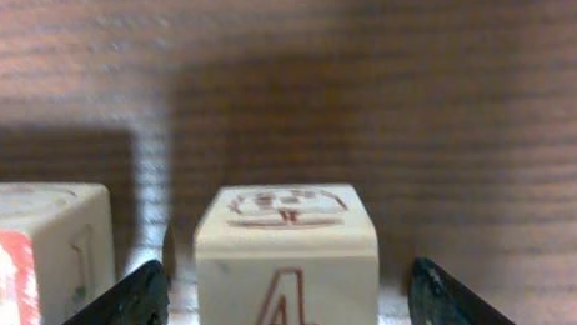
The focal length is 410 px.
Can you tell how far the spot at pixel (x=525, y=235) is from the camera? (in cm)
9.8cm
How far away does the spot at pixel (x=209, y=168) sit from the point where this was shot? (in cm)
9.5cm
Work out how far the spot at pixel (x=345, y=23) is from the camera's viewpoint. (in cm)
8.8cm
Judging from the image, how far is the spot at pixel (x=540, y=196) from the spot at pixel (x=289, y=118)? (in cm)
6.2cm
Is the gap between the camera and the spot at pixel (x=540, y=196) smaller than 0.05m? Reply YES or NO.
NO
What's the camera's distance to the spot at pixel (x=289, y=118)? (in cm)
9.3cm
